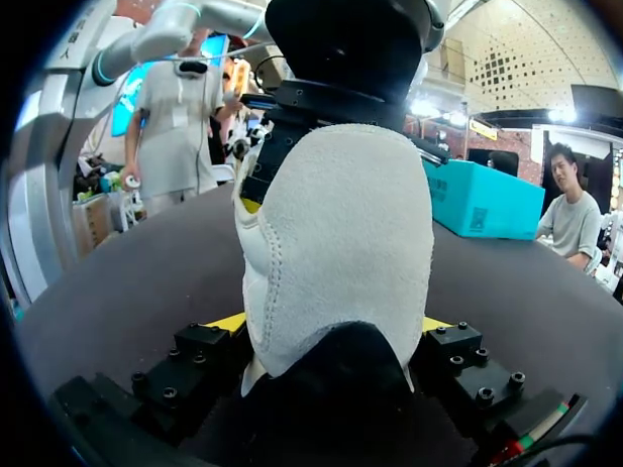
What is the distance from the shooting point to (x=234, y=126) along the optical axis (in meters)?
3.908

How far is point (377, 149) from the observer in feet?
0.194

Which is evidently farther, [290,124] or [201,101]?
[201,101]

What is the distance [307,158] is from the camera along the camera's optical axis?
2.44 inches

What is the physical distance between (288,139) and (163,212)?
0.456 m

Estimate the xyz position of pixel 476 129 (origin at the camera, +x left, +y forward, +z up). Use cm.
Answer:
(-439.8, 397.8, 290.3)

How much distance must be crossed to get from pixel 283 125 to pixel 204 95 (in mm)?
1034

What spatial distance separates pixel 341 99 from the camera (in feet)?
0.331

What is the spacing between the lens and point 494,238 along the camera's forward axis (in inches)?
12.62

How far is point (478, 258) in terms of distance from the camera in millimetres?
241

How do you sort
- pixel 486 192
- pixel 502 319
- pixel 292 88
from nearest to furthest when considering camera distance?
1. pixel 292 88
2. pixel 502 319
3. pixel 486 192

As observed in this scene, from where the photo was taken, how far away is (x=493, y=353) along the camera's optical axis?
9.4 cm

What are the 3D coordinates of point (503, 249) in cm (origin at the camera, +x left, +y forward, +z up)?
(-34.9, 27.1, -2.8)

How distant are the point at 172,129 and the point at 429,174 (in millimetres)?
959

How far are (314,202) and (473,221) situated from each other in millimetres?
390

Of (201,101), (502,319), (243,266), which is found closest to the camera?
(502,319)

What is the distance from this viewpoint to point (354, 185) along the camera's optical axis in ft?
0.193

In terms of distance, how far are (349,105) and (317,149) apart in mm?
63

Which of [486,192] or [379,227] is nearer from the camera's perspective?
[379,227]

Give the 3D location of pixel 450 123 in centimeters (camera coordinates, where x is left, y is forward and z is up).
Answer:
(-372.8, 432.1, 306.6)

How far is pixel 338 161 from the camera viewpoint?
6.0cm

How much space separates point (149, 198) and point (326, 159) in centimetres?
94.5

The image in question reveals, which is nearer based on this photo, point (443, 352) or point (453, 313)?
point (443, 352)
